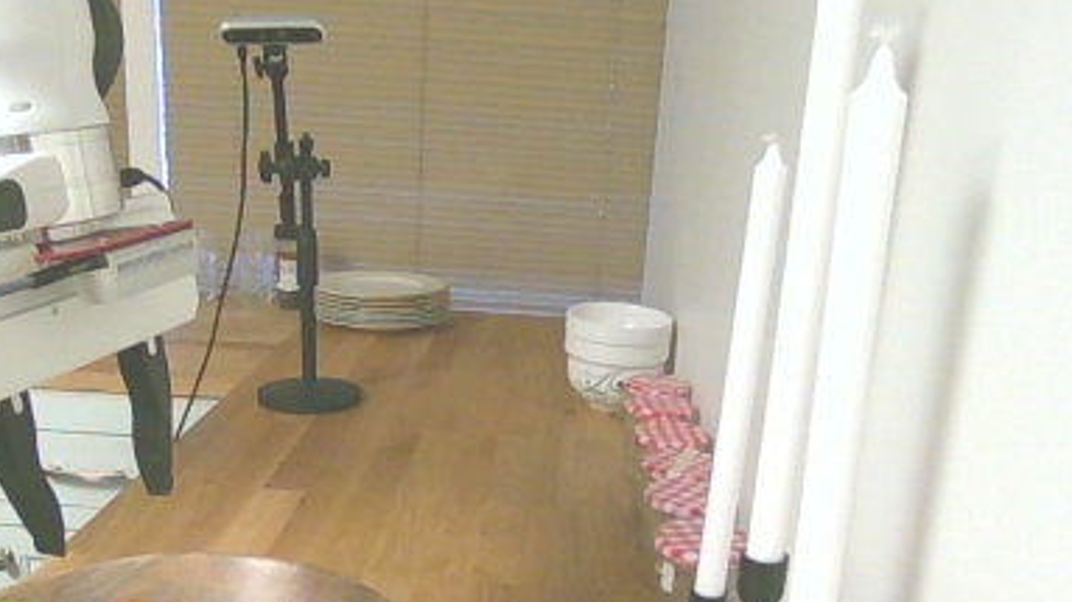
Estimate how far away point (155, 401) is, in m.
0.657
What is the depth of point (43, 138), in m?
0.532
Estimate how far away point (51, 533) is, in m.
0.591
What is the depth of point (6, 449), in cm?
56.9
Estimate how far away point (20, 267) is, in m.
0.548
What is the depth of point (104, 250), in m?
0.604
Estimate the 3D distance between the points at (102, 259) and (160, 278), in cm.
4.6
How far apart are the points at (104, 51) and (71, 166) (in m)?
0.138
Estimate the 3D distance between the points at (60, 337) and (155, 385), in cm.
8.7
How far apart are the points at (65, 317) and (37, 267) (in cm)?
3.0
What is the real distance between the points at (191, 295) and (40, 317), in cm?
12.0
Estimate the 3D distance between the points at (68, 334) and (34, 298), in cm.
2.7
